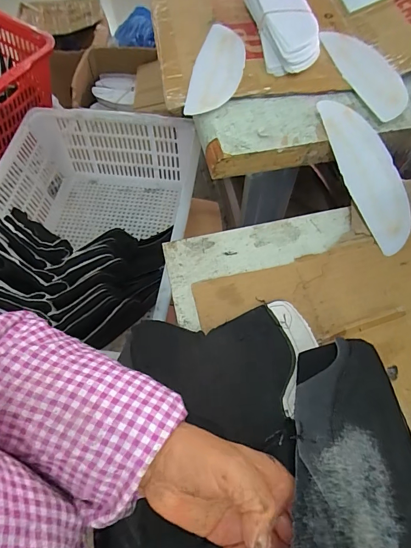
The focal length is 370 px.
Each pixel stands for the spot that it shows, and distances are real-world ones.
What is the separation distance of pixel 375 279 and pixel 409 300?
43mm

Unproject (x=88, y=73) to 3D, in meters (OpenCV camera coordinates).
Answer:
(-0.436, -0.743, 1.368)

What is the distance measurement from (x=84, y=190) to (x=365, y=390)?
33.47 inches

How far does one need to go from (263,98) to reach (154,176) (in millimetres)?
473

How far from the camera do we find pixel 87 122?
848 millimetres

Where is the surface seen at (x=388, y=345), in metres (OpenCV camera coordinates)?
(0.196, 0.076, 0.390)

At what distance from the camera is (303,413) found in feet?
0.891

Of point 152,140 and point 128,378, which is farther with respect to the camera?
point 152,140

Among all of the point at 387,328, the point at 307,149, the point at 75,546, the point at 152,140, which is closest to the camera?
the point at 75,546

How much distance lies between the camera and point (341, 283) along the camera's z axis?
17.20 inches

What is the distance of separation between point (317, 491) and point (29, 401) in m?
0.206

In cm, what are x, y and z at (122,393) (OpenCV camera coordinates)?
(-6.0, 8.6, 26.5)

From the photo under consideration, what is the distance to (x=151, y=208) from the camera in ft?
3.044

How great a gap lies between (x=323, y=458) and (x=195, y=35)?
0.620m

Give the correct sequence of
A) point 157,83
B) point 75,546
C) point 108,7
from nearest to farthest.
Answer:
point 75,546
point 157,83
point 108,7

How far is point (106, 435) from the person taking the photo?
24.7 cm

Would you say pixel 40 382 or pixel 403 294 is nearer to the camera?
pixel 40 382

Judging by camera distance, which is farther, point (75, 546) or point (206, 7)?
point (206, 7)

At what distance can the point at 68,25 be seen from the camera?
1.495m

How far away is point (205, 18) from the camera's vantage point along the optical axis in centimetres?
59.5

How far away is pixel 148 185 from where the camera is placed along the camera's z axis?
94.0 centimetres

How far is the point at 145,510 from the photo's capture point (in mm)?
297

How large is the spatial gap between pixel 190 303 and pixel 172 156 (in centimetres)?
55.3
